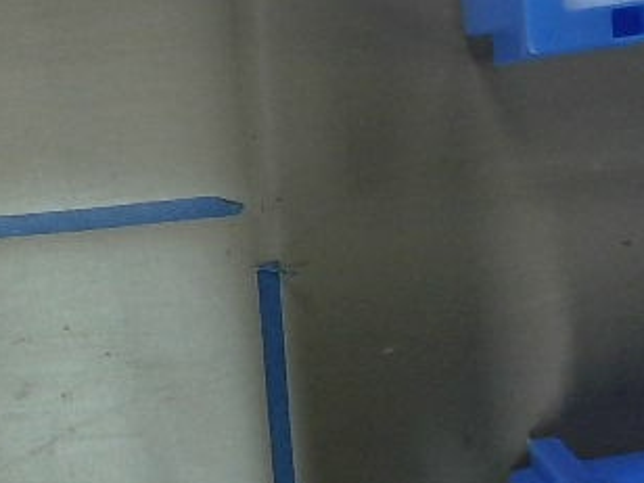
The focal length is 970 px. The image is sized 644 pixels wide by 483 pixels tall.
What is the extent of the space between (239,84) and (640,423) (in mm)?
243

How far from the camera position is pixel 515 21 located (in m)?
0.385

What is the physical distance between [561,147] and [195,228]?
0.548ft

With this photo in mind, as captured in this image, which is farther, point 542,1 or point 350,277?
point 350,277

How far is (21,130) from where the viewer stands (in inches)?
16.95

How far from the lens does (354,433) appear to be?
1.510 feet

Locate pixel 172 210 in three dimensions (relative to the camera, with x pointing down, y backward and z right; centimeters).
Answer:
(-1.4, -44.0, -6.8)

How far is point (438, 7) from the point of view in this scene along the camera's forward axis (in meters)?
0.436

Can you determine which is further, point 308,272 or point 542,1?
point 308,272

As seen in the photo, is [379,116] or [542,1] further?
[379,116]

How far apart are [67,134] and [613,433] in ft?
0.946

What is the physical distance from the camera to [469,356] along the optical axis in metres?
0.458

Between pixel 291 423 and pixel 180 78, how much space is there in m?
0.169

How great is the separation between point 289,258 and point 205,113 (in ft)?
0.249

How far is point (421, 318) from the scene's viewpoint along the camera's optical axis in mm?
454

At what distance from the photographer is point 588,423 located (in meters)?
0.467

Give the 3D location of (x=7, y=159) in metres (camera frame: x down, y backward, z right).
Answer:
(-0.038, -0.432, -0.144)

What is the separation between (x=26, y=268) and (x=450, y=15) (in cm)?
22.2

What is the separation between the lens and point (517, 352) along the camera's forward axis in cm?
46.0

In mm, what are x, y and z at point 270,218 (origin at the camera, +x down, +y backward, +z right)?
(-10, -444, -24)

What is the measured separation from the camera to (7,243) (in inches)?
17.20
